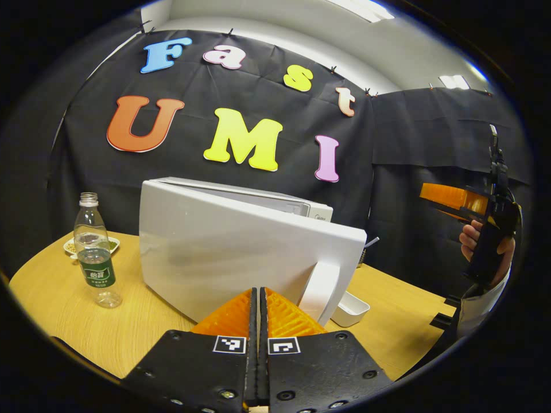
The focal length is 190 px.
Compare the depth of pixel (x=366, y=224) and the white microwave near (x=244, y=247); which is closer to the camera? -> white microwave near (x=244, y=247)
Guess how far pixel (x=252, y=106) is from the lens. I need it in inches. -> 29
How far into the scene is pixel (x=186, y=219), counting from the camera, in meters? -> 0.19
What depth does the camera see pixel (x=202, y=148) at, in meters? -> 0.65
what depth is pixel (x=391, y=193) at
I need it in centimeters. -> 98
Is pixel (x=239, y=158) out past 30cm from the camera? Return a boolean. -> True
